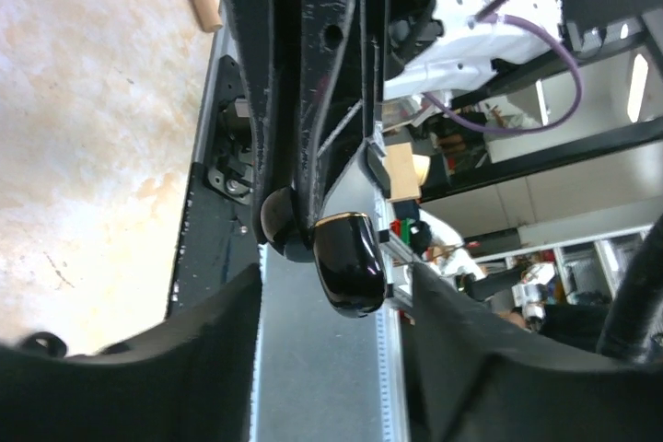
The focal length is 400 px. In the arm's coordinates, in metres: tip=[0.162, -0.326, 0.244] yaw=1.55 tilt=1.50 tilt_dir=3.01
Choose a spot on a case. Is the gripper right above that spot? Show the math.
Case: pixel (350, 267)
Going straight down, the gripper lands at: (29, 354)
Gap right in the picture ≈ -0.016 m (measured in the arm's xy plane; from this camera angle, the point appears right of the landing spot)
Gap up in the picture ≈ -0.008 m (measured in the arm's xy plane; from this camera angle, the point appears above the landing spot)
Picture right, in the arm's axes = (cos(yaw), sin(yaw)) = (cos(1.55), sin(1.55)) = (0.021, 1.000)
Picture up, in the arm's axes = (-sin(yaw), cos(yaw)) = (-1.000, 0.021)
Move = gap right × picture right + gap up × picture up = -0.016 × (0.021, 1.000) + (-0.008) × (-1.000, 0.021) = (0.008, -0.016) m
New position = tip + move = (0.162, -0.326) + (0.008, -0.016) = (0.170, -0.342) m
Length of the move = √(0.008² + (-0.016)²) = 0.018 m
Lined up (within 0.02 m)? 0.018 < 0.02, so yes
